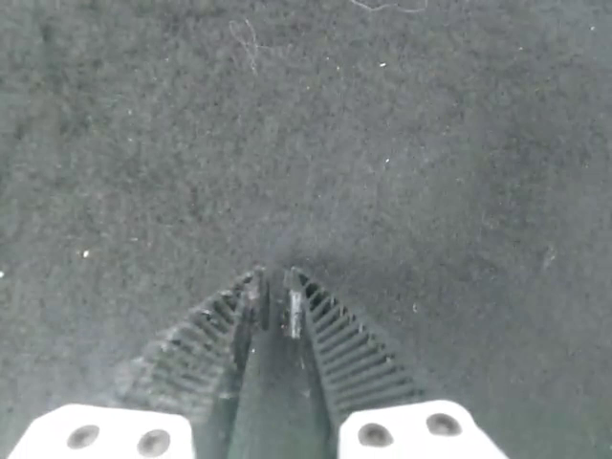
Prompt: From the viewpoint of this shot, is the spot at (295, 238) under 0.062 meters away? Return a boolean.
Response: false

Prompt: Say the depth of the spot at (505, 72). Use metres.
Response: 0.158

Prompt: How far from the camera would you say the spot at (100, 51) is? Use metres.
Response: 0.143

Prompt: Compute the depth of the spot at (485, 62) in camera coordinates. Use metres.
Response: 0.158

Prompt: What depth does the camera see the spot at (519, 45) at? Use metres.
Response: 0.159

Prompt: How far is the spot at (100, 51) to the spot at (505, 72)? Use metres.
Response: 0.141

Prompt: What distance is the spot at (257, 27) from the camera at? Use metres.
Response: 0.150

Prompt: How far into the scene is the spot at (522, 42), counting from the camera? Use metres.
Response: 0.159

